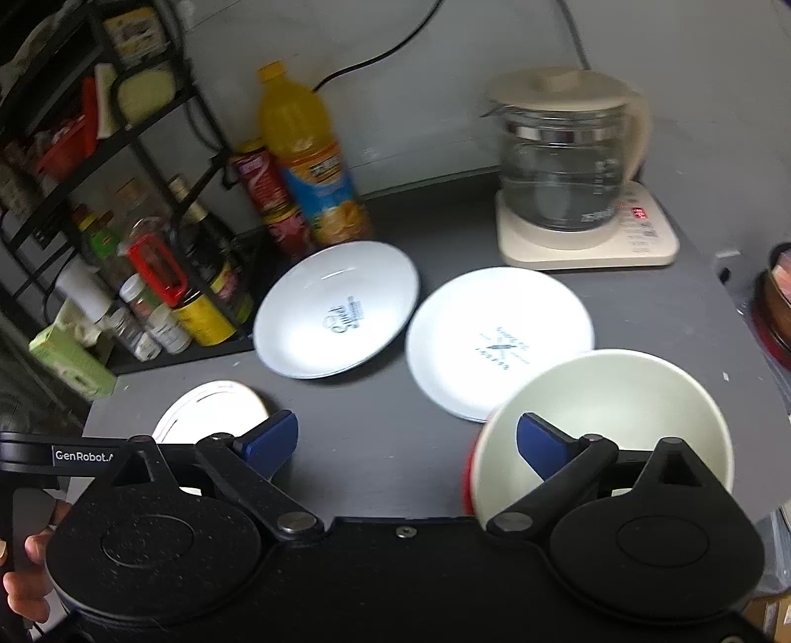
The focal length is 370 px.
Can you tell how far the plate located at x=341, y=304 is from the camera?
44.9 cm
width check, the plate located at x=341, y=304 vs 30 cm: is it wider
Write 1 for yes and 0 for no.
0
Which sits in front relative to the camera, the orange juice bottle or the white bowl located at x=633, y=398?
the white bowl
